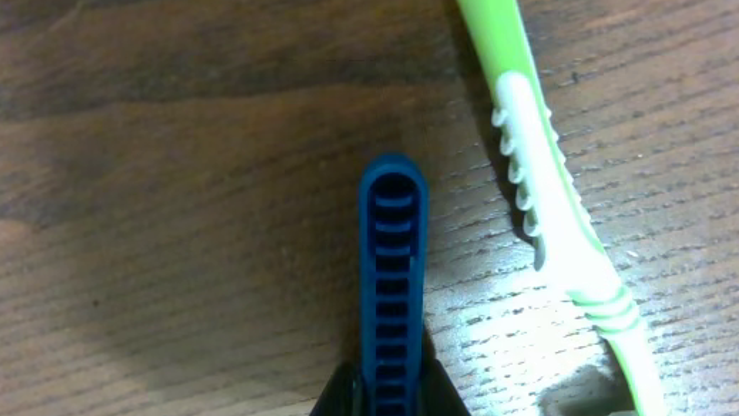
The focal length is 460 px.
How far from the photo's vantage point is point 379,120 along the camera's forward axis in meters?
0.081

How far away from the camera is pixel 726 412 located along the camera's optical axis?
0.100m

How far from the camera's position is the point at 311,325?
94 millimetres

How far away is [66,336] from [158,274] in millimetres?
27

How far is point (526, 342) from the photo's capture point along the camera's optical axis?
0.307ft

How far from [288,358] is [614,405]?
0.071 m

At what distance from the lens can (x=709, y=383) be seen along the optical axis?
0.098 meters

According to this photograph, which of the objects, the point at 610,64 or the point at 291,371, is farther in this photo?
the point at 291,371

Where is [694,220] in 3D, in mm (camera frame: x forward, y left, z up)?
(86, -62, -2)

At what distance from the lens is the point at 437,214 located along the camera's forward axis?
85 mm

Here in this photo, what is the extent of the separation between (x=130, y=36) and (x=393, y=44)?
0.044 meters

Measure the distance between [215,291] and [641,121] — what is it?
87 millimetres

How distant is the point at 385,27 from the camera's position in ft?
0.250

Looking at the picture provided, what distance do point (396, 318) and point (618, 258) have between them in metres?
0.045

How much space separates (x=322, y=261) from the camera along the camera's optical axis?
0.291 ft

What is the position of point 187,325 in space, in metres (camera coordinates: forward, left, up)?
(0.097, 0.038, -0.025)

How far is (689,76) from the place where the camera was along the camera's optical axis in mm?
78

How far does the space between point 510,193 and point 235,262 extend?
0.177 feet

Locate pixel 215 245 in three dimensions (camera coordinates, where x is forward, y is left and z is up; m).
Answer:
(0.090, 0.030, -0.007)

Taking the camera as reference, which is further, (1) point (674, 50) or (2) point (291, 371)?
(2) point (291, 371)
